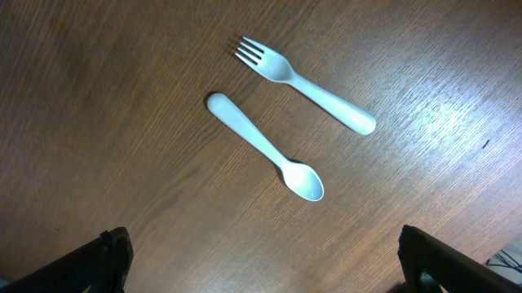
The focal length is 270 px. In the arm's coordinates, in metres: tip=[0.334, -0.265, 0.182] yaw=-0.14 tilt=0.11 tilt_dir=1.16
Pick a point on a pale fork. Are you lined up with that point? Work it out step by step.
Pale fork: at (269, 63)
Where the gripper would land: (254, 120)
Gap right in the picture ≈ 0.014 m
Gap up in the picture ≈ 0.057 m
Picture right, in the arm's axes = (cos(yaw), sin(yaw)) = (cos(-0.14), sin(-0.14)) = (0.990, -0.140)
Picture up, in the arm's axes = (-sin(yaw), cos(yaw)) = (0.140, 0.990)
Move = gap right * picture right + gap up * picture up = 0.014 * (0.990, -0.140) + 0.057 * (0.140, 0.990) = (0.022, 0.054) m
Target = tip + move = (0.334, -0.265) + (0.022, 0.054) = (0.356, -0.211) m
Length of the move = sqrt(0.022^2 + 0.054^2) = 0.058 m
Lined up (within 0.02 m)? 0.058 >= 0.02, so no
